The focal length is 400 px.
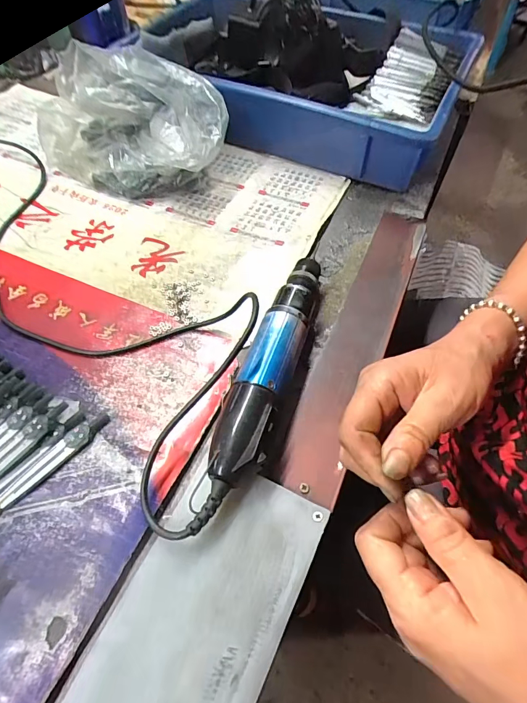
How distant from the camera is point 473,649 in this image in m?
0.170

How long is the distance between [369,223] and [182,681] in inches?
16.44

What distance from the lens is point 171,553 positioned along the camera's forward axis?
0.829 ft

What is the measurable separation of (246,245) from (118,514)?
0.905 feet

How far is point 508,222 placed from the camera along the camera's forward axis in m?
1.379

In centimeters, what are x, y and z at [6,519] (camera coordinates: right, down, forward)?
(-17.3, 11.3, 27.0)

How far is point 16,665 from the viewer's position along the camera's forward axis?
0.227 m

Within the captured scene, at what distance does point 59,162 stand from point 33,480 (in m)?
0.391

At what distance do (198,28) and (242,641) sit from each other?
75.8 cm

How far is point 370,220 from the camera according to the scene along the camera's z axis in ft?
1.431

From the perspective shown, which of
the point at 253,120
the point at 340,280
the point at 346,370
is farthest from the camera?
the point at 253,120

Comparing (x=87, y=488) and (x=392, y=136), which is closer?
(x=87, y=488)

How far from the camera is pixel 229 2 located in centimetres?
62.4

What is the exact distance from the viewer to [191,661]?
0.223 m

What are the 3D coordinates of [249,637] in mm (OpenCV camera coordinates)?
(-8, 164, 229)

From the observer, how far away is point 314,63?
1.869 ft

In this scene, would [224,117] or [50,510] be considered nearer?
[50,510]

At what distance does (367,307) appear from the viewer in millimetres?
367

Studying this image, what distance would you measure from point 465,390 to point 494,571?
0.307ft

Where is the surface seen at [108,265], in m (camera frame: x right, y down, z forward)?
(-0.156, -0.086, 0.402)

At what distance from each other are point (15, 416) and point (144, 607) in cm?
16.2

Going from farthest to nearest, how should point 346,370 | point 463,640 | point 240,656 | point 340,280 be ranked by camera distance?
point 340,280 > point 346,370 > point 240,656 > point 463,640
